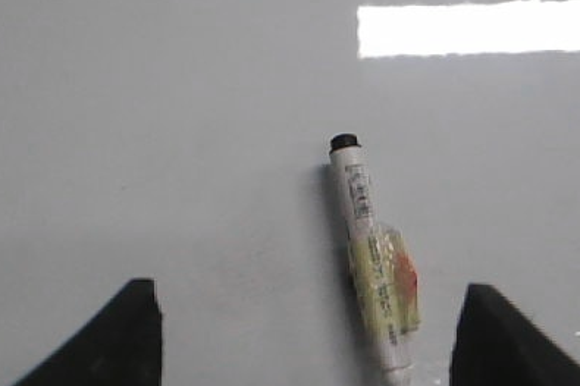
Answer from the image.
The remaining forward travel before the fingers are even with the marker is 7.1 inches.
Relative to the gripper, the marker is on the right.
